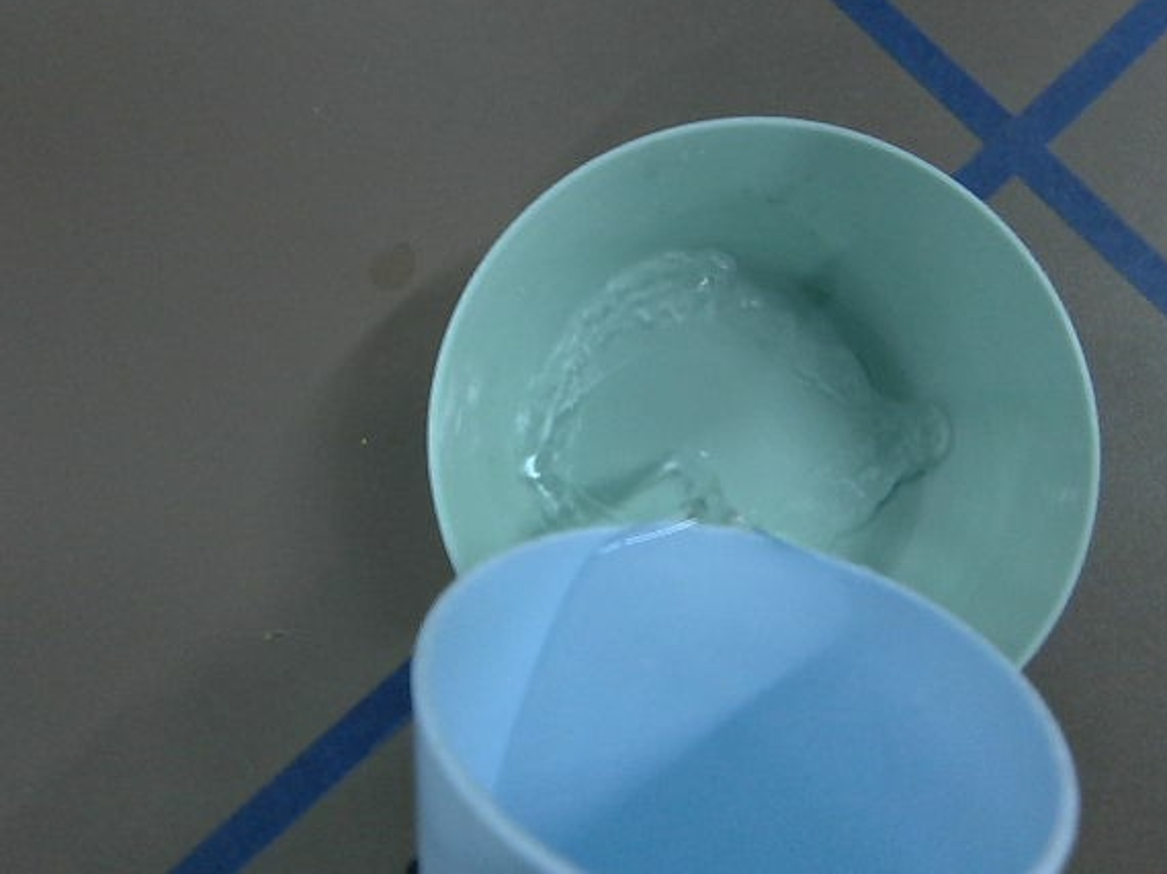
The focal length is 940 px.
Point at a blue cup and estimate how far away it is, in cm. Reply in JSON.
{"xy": [686, 698], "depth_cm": 15.3}
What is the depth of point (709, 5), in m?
0.235
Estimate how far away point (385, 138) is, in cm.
23.3
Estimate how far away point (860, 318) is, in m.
0.209
